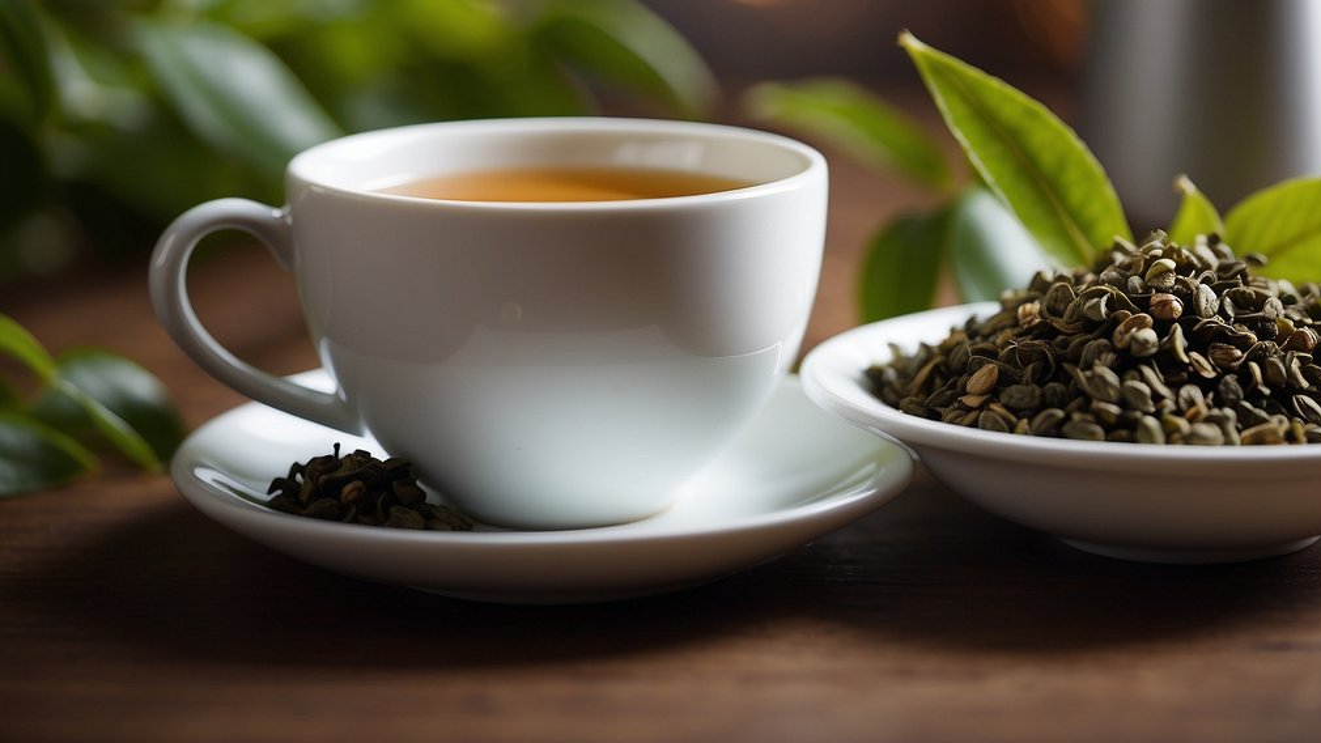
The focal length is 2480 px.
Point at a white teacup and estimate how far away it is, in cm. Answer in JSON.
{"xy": [530, 305], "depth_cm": 49.5}
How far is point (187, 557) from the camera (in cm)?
52.4
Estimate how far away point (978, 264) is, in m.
0.63
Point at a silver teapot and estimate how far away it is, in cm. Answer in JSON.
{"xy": [1248, 9], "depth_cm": 73.0}
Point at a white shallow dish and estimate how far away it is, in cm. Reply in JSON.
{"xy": [559, 564], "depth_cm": 47.1}
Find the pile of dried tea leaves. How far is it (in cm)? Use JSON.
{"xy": [1167, 361], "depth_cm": 50.8}
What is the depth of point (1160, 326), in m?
0.51
